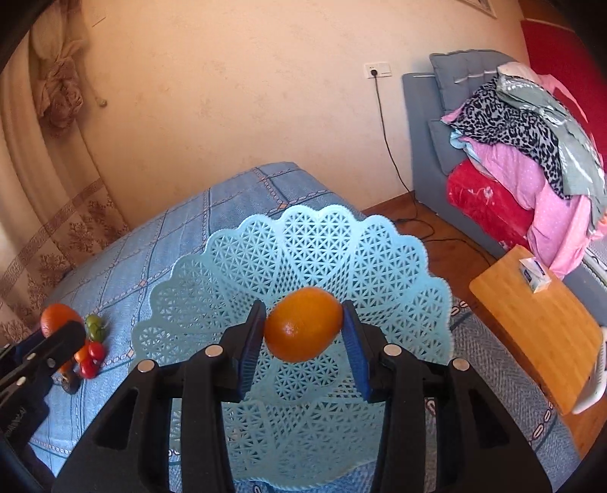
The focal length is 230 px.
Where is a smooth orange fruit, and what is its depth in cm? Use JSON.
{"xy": [304, 322], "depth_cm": 10.4}
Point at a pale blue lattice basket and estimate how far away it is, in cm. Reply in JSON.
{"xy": [302, 428], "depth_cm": 10.7}
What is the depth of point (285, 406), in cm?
13.0
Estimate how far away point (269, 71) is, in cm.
84.5
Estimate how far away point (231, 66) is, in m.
0.780
